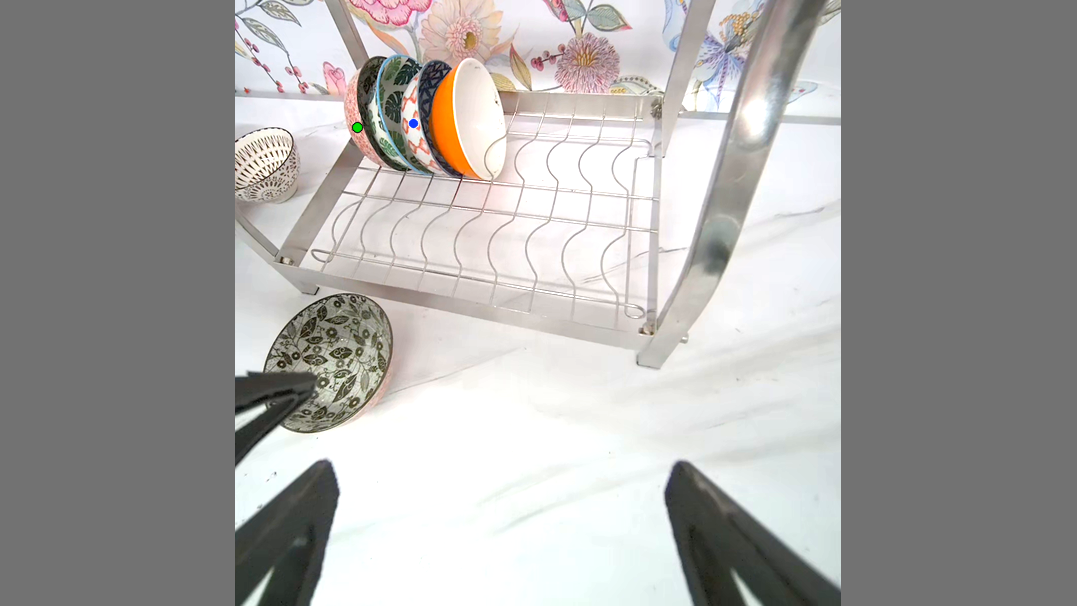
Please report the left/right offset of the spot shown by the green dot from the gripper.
Left by 0.148 m
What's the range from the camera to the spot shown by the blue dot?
Roughly 0.347 m
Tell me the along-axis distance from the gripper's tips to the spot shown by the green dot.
Roughly 0.341 m
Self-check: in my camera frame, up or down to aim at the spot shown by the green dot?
Up
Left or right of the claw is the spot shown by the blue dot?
Left
